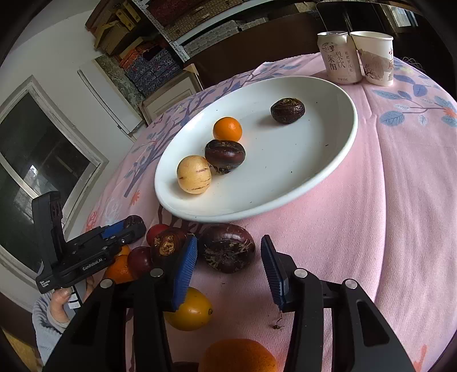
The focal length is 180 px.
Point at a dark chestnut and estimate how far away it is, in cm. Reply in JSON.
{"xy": [224, 155], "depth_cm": 16.6}
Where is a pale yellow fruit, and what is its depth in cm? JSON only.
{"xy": [194, 173], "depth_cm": 16.4}
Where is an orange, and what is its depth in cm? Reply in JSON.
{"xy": [227, 128], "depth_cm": 19.9}
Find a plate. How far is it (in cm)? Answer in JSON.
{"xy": [288, 159], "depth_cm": 16.2}
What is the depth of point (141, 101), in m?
1.323
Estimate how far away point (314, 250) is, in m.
0.110
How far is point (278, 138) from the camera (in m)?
0.189
